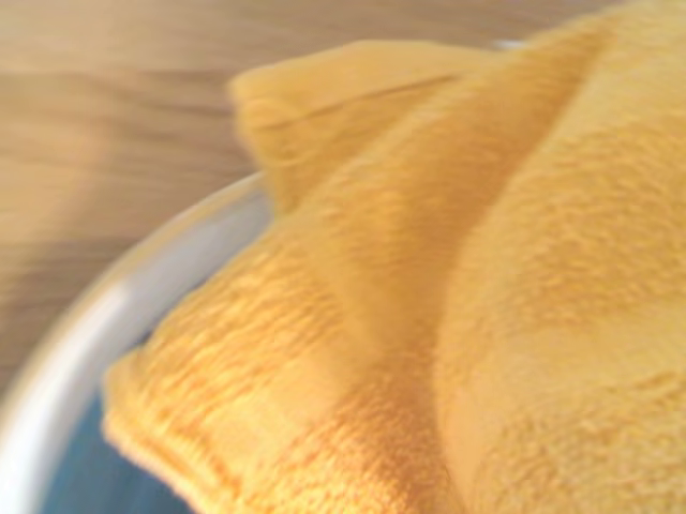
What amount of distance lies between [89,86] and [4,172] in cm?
3.6

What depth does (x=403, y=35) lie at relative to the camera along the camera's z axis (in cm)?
20.6

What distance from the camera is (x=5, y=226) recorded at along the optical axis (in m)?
0.190

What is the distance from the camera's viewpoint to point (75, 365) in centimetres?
17.1

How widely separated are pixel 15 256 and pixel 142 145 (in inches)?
1.93

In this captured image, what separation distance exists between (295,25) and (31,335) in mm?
123

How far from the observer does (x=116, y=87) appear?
0.644ft

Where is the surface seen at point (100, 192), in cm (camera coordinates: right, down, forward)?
(-7.5, -2.1, 19.4)

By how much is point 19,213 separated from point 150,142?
0.043 m

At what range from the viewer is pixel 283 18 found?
203 millimetres

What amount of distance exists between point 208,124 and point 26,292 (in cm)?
7.3

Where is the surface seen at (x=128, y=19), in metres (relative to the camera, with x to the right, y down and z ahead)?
(-0.068, -0.073, 0.198)

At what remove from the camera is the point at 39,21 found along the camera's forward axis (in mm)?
195

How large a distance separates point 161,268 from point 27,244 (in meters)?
0.045

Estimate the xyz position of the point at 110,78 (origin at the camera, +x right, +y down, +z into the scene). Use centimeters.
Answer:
(-7.3, -5.5, 19.6)

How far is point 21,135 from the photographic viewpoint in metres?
0.193

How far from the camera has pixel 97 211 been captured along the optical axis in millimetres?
193

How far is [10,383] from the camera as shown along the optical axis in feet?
0.611
